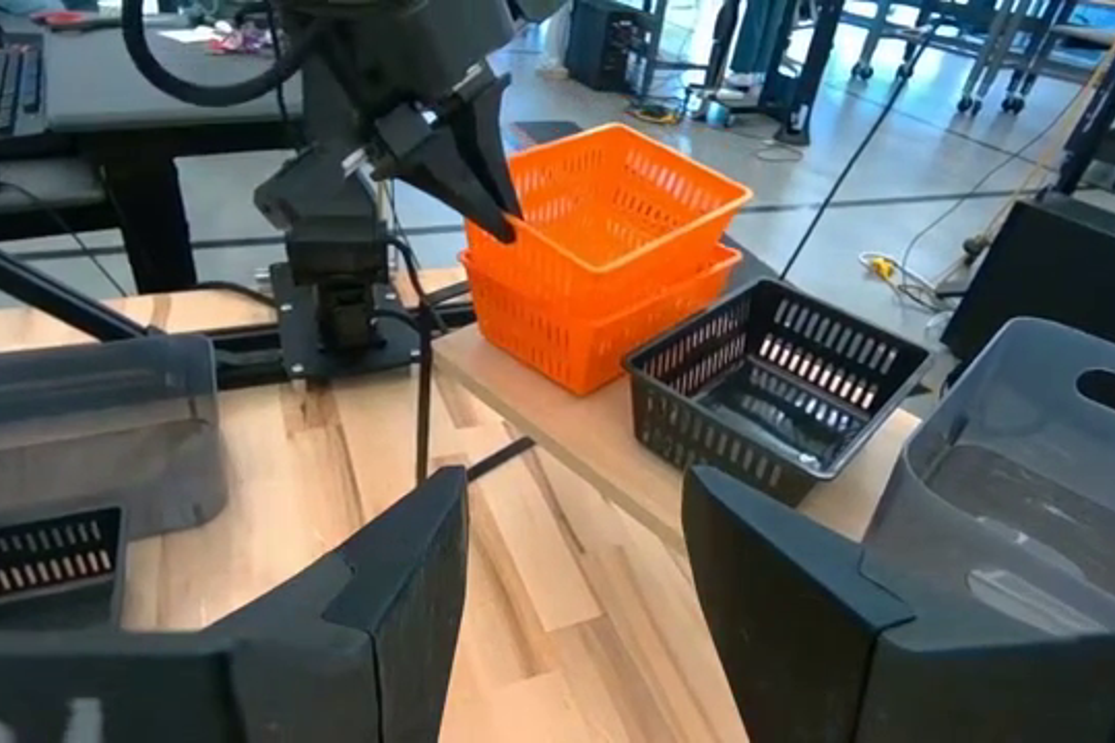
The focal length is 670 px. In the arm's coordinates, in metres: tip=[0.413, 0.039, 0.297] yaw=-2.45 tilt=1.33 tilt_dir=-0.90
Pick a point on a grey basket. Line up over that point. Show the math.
Grey basket: pixel (1043, 486)
Where the gripper would land: below the image
Error right in the image ≈ 0.294 m
Error up in the image ≈ 0.192 m
Image right, in the arm's axes = (cos(yaw), sin(yaw)) = (cos(-2.45), sin(-2.45)) = (-0.770, -0.638)
Image up, in the arm's axes = (-sin(yaw), cos(yaw)) = (0.638, -0.770)
Move = error right × image right + error up × image up = 0.294 × (-0.770, -0.638) + 0.192 × (0.638, -0.770) = (-0.104, -0.335) m
New position = tip + move = (0.413, 0.039) + (-0.104, -0.335) = (0.309, -0.296) m
Length of the move = √((-0.104)² + (-0.335)²) = 0.351 m
Lined up already (within 0.02 m)? 0.351 ≥ 0.02, so no
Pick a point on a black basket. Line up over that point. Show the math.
Black basket: pixel (773, 382)
Where the gripper would land: below the image
Error right in the image ≈ 0.161 m
Error up in the image ≈ 0.270 m
Image right, in the arm's axes = (cos(yaw), sin(yaw)) = (cos(-2.45), sin(-2.45)) = (-0.770, -0.638)
Image up, in the arm's axes = (-sin(yaw), cos(yaw)) = (0.638, -0.770)
Move = error right × image right + error up × image up = 0.161 × (-0.770, -0.638) + 0.270 × (0.638, -0.770) = (0.048, -0.311) m
New position = tip + move = (0.413, 0.039) + (0.048, -0.311) = (0.461, -0.272) m
Length of the move = √(0.048² + (-0.311)²) = 0.315 m
Lined up already (within 0.02 m)? 0.315 ≥ 0.02, so no
